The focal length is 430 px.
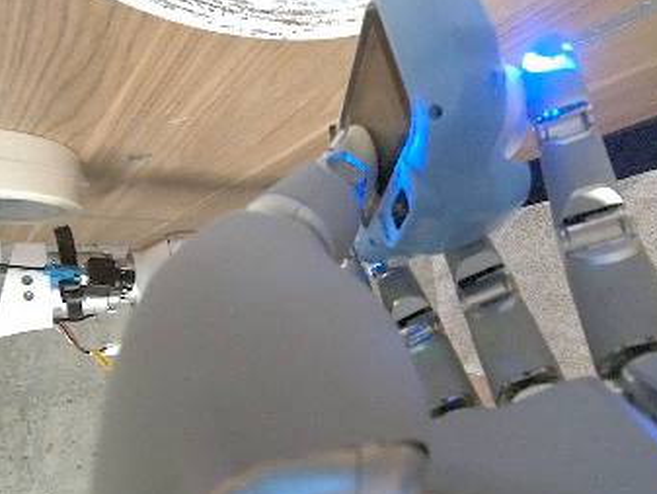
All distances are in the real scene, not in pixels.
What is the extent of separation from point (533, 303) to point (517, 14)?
358 mm

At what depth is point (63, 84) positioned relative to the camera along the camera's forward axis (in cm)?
31.9

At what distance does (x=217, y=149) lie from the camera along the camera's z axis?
1.493 ft

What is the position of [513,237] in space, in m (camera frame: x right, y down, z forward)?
(0.247, -0.010, 0.571)

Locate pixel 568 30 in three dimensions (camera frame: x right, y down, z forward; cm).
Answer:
(16.5, -13.4, 30.9)

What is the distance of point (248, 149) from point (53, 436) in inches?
25.14

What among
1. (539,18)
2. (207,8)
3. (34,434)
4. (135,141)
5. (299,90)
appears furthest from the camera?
(34,434)

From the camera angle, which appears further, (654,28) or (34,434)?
(34,434)

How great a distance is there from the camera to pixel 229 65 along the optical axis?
0.315 m

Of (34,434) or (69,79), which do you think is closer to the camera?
(69,79)

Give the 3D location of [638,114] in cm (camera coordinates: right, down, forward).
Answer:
(33.1, -12.7, 46.7)

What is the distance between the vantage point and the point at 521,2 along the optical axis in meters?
0.278

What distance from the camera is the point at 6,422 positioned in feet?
2.360

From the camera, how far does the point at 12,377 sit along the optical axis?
2.423 ft

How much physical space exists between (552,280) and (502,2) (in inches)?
13.90

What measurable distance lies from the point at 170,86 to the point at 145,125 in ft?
0.229

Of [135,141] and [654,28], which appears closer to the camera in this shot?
[654,28]

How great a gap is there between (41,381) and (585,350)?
0.862 metres

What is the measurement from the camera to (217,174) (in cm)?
53.2

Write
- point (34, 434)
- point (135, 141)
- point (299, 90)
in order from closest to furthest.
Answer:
point (299, 90), point (135, 141), point (34, 434)

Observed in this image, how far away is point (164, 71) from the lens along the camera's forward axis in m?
0.314

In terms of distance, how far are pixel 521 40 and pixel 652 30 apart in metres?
0.095

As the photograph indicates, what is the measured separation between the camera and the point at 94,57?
0.292 metres
